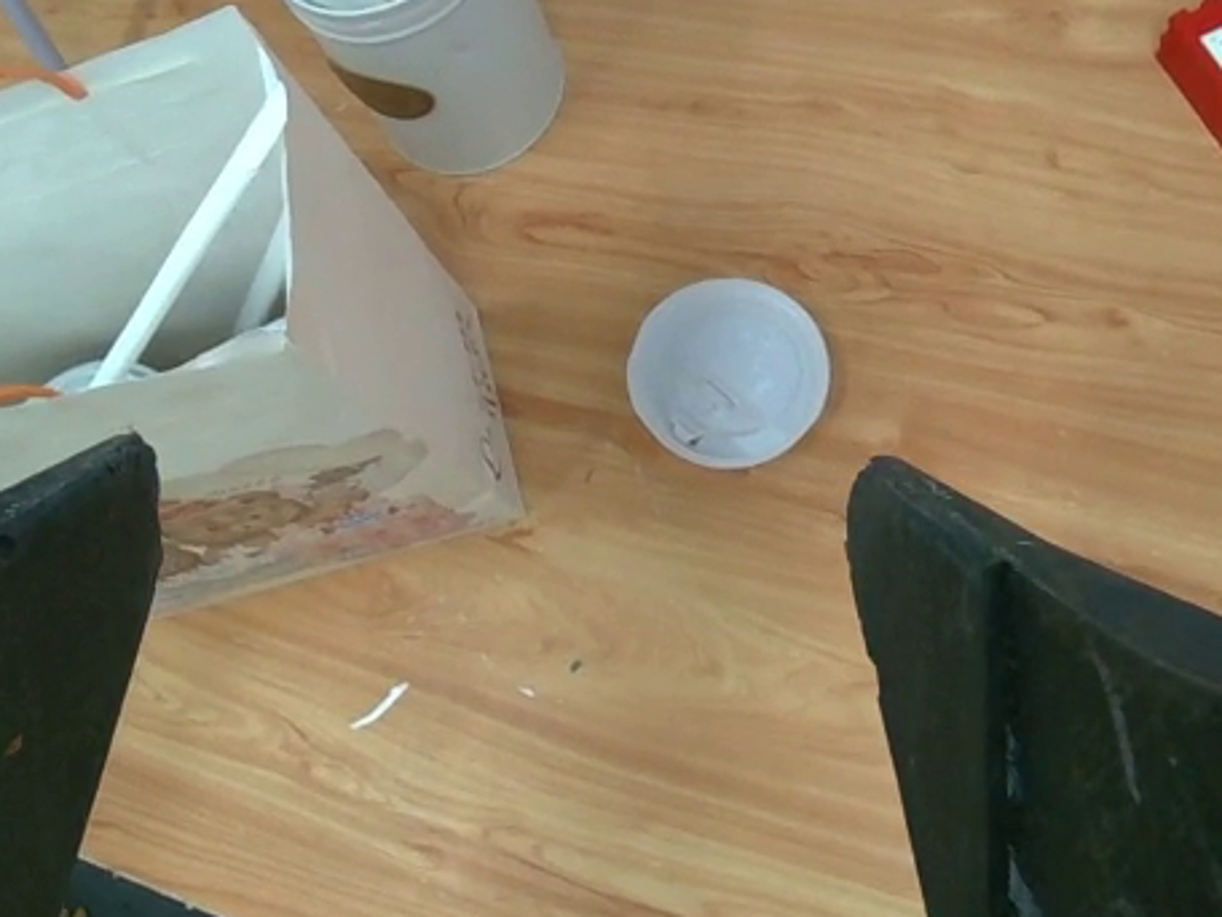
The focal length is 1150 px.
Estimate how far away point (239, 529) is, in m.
0.443
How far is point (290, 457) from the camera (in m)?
0.383
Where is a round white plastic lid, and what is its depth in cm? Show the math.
Location: (727, 357)
Edges: (660, 441), (797, 304)
Apparent span = √((797 − 660)² + (441 − 304)²) = 194 px
Real span ≈ 9.1 cm
Depth = focal length × real span ÷ apparent span = 1150 × 9.1 ÷ 194 = 53.9 cm
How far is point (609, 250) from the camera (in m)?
0.589
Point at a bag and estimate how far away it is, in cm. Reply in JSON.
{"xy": [127, 223], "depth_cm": 43.3}
